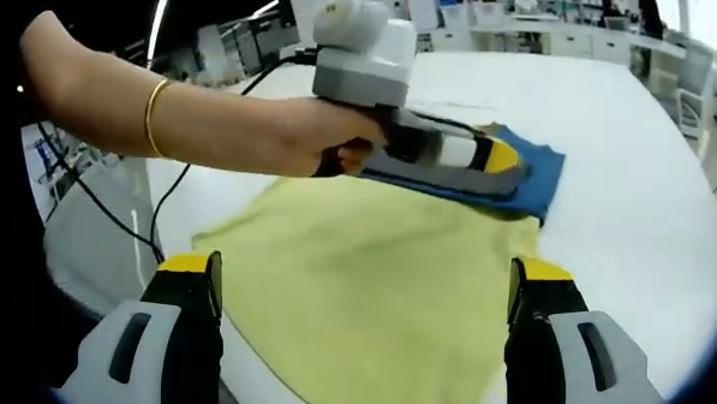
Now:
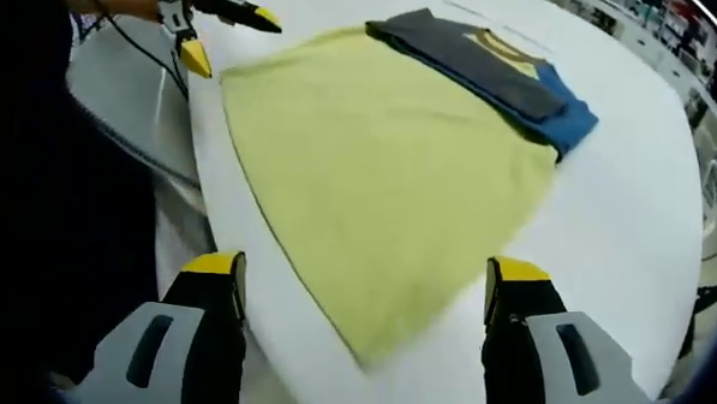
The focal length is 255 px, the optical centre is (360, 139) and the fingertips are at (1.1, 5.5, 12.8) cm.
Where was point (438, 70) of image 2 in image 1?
[398, 184]
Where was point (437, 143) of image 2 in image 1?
[419, 265]
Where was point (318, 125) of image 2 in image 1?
[302, 281]
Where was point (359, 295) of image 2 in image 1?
out of view
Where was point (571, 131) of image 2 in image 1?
[543, 187]
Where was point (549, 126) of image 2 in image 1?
[522, 196]
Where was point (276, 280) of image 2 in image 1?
out of view
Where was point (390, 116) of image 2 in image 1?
[367, 252]
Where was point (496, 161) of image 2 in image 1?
[479, 259]
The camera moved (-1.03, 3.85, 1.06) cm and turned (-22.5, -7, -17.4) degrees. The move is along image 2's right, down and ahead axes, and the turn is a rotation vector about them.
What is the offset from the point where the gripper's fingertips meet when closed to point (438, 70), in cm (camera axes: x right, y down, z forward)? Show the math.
In image 1: (398, 184)
Lens distortion: too large to triangulate
Depth by eye ≈ 29.4 cm
Right of the camera ≈ 9.7 cm
Down from the camera ≈ -8.5 cm
Offset = (right, down, depth) − fingertips = (9.7, -8.5, 29.4) − (1.1, 5.5, 12.8) = (8.6, -14.0, 16.6) cm
Between the fingers? no
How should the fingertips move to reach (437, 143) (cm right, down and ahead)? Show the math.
In image 1: (419, 265)
Lens distortion: too large to triangulate
Depth by eye ≈ 21.7 cm
Right of the camera ≈ 6.8 cm
Down from the camera ≈ 0.3 cm
Offset = (right, down, depth) − fingertips = (6.8, 0.3, 21.7) − (1.1, 5.5, 12.8) = (5.7, -5.2, 8.9) cm
Between the fingers? no
